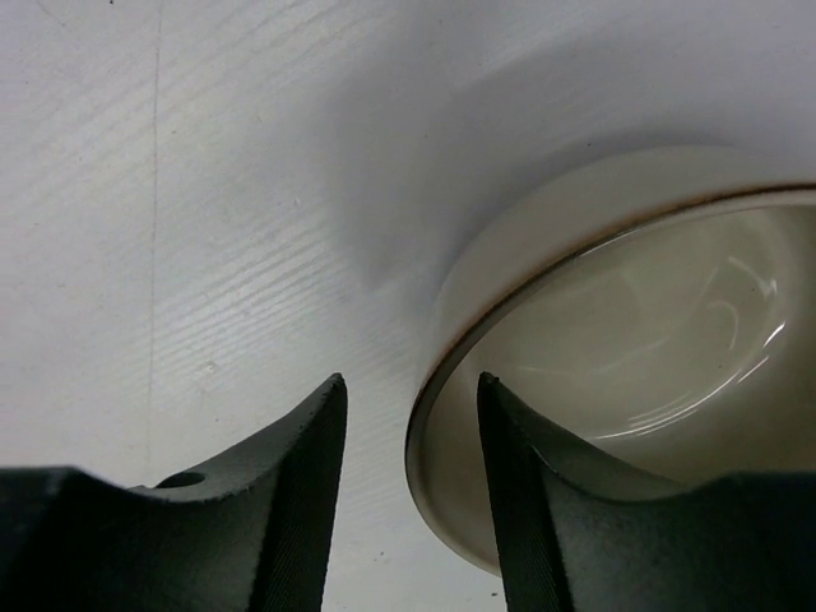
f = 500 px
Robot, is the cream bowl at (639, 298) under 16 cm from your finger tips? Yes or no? yes
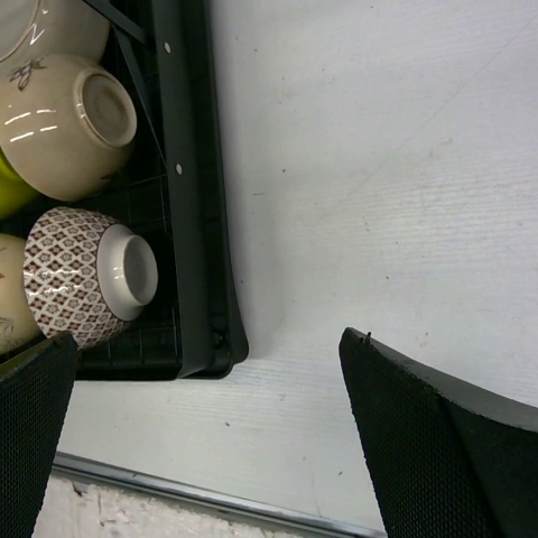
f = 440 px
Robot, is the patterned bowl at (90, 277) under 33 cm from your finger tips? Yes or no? yes
